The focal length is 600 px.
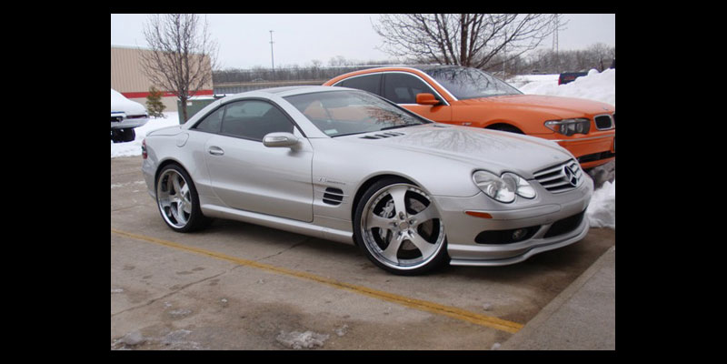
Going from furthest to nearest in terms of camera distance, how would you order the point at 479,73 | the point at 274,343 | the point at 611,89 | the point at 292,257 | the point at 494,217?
the point at 611,89 > the point at 479,73 > the point at 292,257 > the point at 494,217 > the point at 274,343

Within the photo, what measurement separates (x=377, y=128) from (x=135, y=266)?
2.25 metres

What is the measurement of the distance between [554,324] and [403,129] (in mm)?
2397

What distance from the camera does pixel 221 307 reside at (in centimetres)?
378

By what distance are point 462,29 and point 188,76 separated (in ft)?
44.0

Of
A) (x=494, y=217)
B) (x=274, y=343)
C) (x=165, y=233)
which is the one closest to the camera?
(x=274, y=343)

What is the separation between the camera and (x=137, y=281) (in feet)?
14.4

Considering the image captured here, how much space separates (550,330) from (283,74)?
40152 millimetres

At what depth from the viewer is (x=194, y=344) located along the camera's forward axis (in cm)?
323

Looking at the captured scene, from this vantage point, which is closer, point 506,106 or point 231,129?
point 231,129

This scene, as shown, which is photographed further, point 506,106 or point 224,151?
point 506,106

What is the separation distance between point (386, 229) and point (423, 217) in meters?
0.32

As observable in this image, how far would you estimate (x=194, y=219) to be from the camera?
5.64 metres

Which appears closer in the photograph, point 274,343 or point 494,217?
point 274,343

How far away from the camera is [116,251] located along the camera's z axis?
5.24 m

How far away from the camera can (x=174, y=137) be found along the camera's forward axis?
582 centimetres

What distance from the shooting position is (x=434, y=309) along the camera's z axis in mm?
3631

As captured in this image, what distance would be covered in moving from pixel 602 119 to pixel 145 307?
5.23 meters

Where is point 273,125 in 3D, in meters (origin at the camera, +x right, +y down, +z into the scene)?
(-0.76, -0.48, 5.15)

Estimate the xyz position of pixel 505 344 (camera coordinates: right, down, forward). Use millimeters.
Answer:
(717, 818, 3051)

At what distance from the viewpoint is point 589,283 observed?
3.84 metres

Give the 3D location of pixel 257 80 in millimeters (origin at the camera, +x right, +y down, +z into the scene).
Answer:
(-7867, -7530, 44938)

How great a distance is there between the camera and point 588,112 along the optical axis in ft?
21.6
